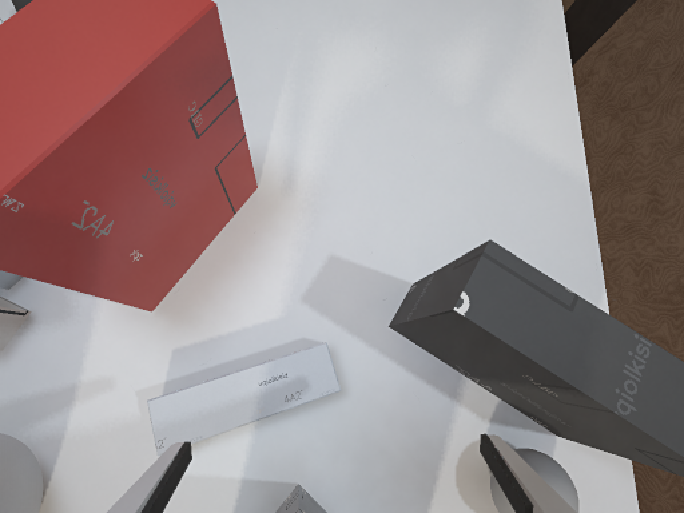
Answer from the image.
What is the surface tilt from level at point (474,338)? 90 deg
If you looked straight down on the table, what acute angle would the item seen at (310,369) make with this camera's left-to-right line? 18 deg
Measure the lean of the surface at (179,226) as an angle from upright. 0 deg
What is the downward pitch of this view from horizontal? 74 deg
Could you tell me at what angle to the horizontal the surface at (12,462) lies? 83 deg
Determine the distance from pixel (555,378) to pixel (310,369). 4.2 inches
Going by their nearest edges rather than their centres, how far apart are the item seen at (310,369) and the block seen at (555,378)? 1.5 inches
